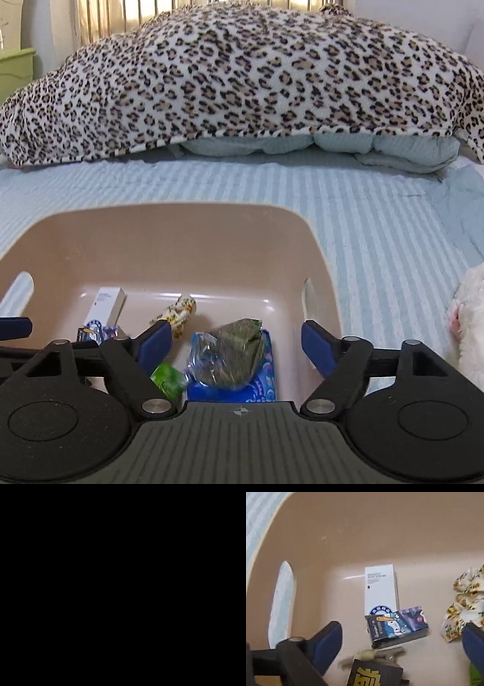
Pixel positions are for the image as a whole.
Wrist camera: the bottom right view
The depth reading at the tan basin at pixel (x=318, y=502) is 22 cm.
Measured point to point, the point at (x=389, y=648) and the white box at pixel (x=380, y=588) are 6 cm apart.
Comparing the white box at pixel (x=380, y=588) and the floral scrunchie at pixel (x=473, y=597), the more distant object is the white box.
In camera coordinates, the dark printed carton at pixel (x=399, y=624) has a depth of 23 cm.
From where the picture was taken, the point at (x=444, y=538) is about 26 cm away.
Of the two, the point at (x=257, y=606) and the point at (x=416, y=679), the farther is the point at (x=416, y=679).
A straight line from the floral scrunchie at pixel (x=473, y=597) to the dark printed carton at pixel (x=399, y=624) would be 7 cm long.
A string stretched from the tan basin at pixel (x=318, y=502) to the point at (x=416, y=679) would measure 18 cm.
